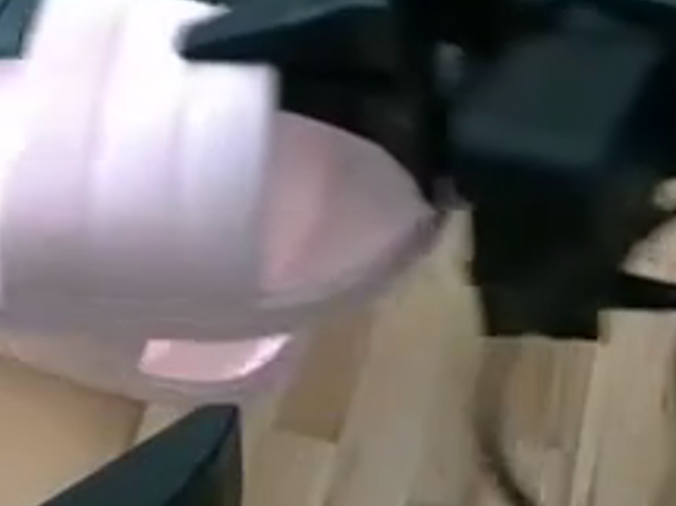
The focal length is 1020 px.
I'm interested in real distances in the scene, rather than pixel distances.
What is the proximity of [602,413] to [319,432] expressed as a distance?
0.168 meters

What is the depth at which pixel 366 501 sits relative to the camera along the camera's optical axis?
55.7 centimetres

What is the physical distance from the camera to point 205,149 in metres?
0.301

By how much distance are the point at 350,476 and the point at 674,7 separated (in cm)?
37.7

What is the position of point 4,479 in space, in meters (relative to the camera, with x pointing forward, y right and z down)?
(0.552, -0.177, 0.121)

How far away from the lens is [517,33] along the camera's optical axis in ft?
0.863

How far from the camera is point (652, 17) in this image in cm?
24.8

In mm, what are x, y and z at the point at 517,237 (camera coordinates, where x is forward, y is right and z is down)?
(248, 44, -4)

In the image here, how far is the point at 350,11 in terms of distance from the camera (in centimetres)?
28.7

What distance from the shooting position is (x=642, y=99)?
9.52 inches

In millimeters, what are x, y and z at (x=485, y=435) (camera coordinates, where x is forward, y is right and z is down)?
(583, 86, 105)

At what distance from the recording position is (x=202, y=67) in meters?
0.310

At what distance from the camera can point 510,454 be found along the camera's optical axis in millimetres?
577

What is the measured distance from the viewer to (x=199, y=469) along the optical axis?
8.7 centimetres
